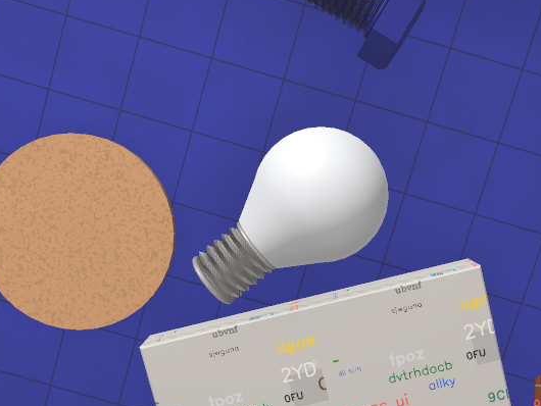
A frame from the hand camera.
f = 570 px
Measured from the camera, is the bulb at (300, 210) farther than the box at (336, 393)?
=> No.
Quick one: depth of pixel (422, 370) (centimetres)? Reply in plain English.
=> About 24.6 centimetres.
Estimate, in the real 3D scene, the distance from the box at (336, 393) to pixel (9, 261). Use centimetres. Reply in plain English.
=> Looks like 16.3 centimetres.
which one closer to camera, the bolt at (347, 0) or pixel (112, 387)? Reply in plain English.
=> The bolt at (347, 0), by the look of it.
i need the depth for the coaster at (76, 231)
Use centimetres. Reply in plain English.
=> Maybe 26.7 centimetres.
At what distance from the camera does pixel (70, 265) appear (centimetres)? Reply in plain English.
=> Estimated at 26.8 centimetres.
